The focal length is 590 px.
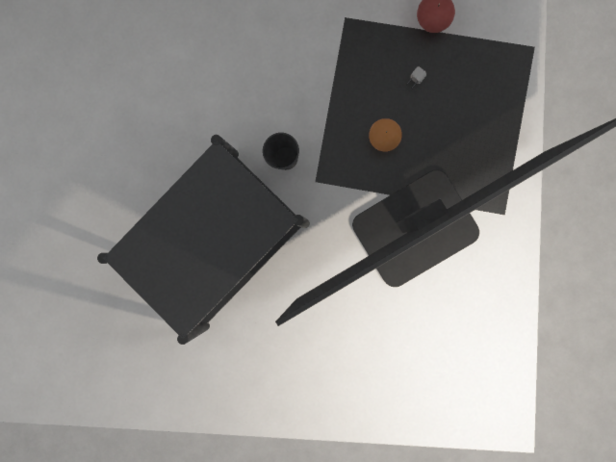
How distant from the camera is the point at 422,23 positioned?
1.181 m

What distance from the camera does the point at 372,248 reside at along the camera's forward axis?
1.210 metres

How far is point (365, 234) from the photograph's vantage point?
121.1 cm

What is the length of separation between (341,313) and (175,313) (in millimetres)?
343

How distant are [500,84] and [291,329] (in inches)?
26.05

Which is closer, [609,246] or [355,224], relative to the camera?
[355,224]

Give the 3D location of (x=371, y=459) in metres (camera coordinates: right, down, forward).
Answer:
(0.195, 0.709, 1.838)

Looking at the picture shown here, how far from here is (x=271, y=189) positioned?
123.6cm

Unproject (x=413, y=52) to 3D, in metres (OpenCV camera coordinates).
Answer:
(0.217, -0.368, 1.222)

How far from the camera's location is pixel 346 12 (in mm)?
1234

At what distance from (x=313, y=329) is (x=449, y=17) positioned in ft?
2.231

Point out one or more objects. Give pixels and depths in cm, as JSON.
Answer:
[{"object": "monitor", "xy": [437, 247], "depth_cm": 120.1}, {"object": "cup", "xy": [281, 151], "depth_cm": 123.2}]

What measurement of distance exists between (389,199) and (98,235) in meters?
0.617

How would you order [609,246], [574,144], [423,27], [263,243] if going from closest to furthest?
1. [574,144]
2. [263,243]
3. [423,27]
4. [609,246]

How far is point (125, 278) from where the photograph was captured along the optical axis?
1.079 meters

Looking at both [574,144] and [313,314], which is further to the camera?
[313,314]

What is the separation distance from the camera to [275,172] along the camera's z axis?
48.68 inches

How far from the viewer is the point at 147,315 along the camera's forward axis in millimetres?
1248
